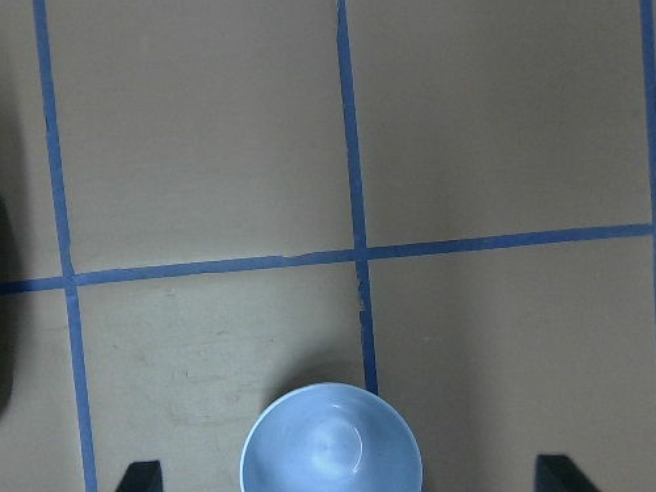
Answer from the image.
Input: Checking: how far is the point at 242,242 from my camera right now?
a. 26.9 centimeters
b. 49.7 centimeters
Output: b. 49.7 centimeters
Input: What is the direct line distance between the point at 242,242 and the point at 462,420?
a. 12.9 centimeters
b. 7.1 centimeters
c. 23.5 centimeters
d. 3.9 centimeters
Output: c. 23.5 centimeters
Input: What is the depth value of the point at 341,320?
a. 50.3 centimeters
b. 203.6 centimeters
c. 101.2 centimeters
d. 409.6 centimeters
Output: a. 50.3 centimeters
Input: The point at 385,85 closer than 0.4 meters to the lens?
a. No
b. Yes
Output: a. No
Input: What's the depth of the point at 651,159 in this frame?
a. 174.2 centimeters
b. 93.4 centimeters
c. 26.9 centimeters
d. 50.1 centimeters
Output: d. 50.1 centimeters
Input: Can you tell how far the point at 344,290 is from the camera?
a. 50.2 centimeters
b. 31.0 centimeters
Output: a. 50.2 centimeters
